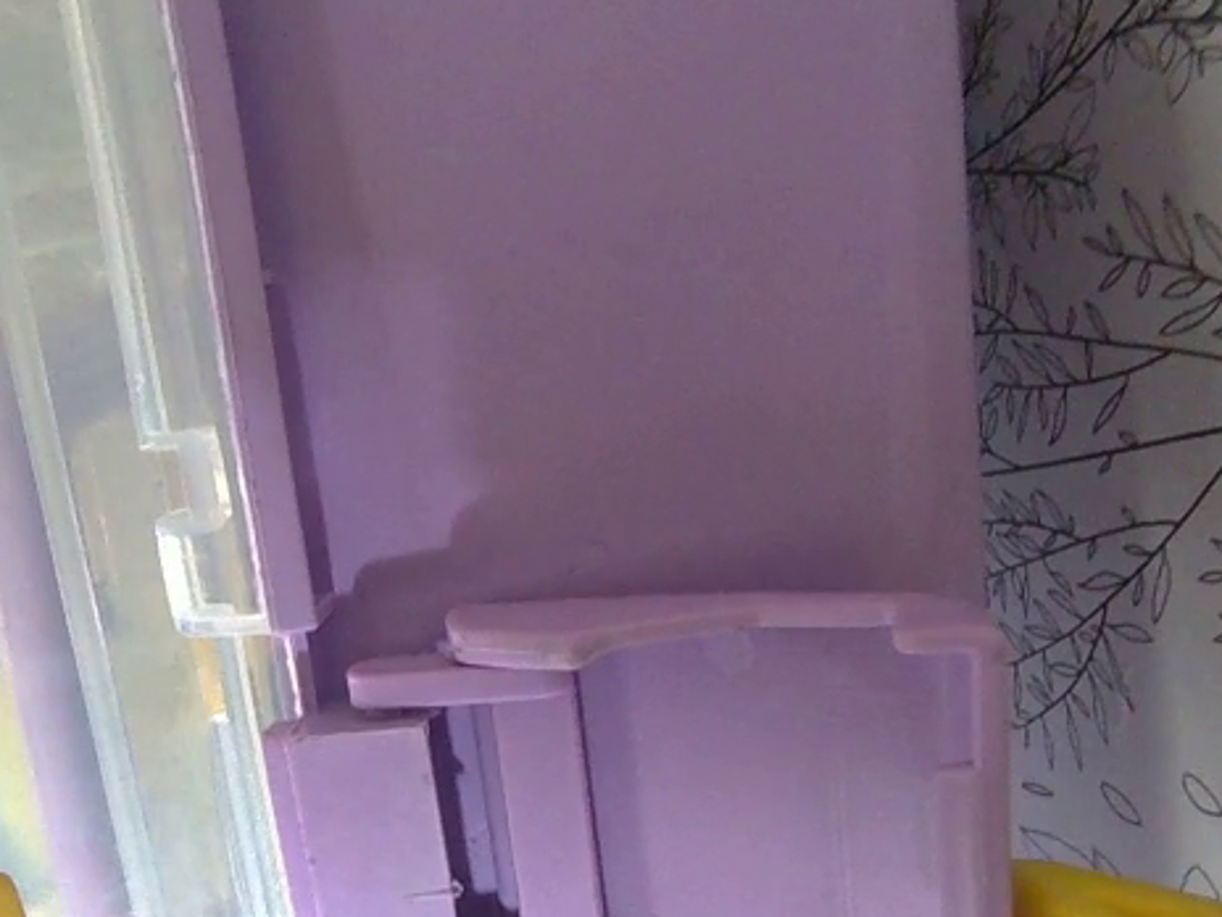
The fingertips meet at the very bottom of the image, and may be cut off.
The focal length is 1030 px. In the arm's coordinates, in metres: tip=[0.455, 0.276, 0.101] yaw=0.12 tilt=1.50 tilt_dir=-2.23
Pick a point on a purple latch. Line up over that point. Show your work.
Purple latch: pixel (688, 815)
Spot straight below the gripper: (497, 915)
Gap right in the image: about -0.006 m (as if seen from straight overhead; perspective puts the point's pixel right of the landing spot)
Gap up in the image: about 0.012 m
Image right, in the arm's axes = (cos(yaw), sin(yaw)) = (cos(0.12), sin(0.12)) = (0.993, 0.120)
Image up, in the arm's axes = (-sin(yaw), cos(yaw)) = (-0.120, 0.993)
Move = gap right * image right + gap up * image up = -0.006 * (0.993, 0.120) + 0.012 * (-0.120, 0.993) = (-0.007, 0.011) m
Target = tip + move = (0.455, 0.276) + (-0.007, 0.011) = (0.448, 0.287) m
Distance to move = sqrt((-0.007)^2 + 0.011^2) = 0.013 m
Lined up before moving (within 0.02 m)? 0.013 < 0.02, so yes
